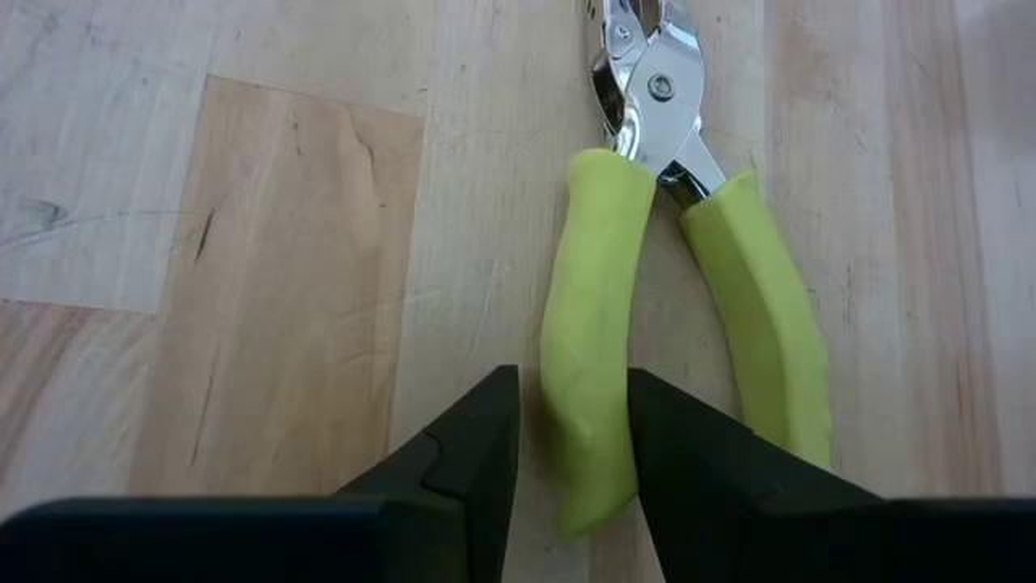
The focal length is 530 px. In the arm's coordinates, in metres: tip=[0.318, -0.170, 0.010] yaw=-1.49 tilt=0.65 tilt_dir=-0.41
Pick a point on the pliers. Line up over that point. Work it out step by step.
Pliers: at (641, 39)
Going straight down, the gripper lands at: (570, 387)
Error right in the image: about 0.015 m
Error up in the image: about 0.079 m
Image right, in the arm's axes = (cos(yaw), sin(yaw)) = (cos(-1.49), sin(-1.49)) = (0.081, -0.997)
Image up, in the arm's axes = (-sin(yaw), cos(yaw)) = (0.997, 0.081)
Move = error right * image right + error up * image up = 0.015 * (0.081, -0.997) + 0.079 * (0.997, 0.081) = (0.080, -0.009) m
New position = tip + move = (0.318, -0.170) + (0.080, -0.009) = (0.398, -0.179) m
Length of the move = sqrt(0.080^2 + (-0.009)^2) = 0.081 m
Lined up before the move (within 0.02 m)? 0.081 >= 0.02, so no
